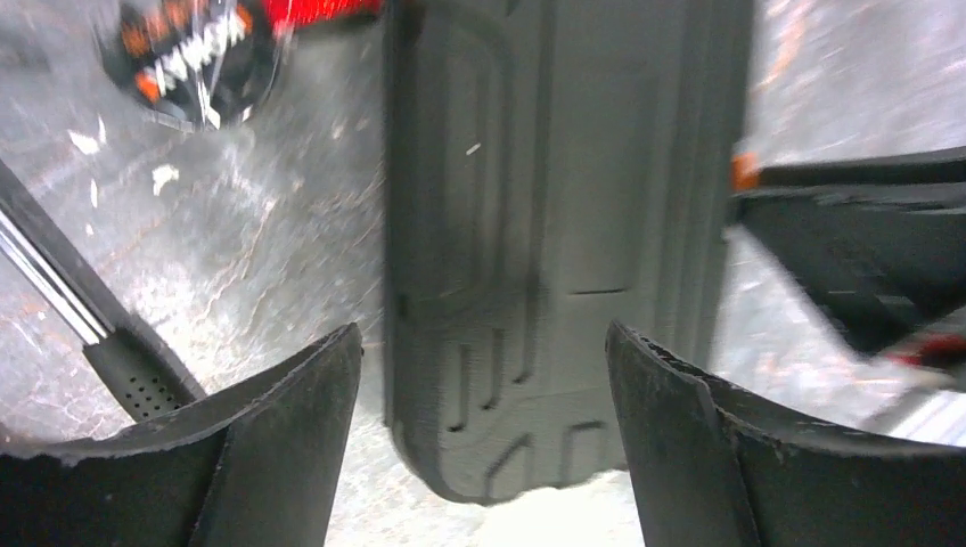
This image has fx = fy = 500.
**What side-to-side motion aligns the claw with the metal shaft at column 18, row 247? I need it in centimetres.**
Left 16.0 cm

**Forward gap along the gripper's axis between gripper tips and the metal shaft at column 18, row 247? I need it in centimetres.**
About 3.4 cm

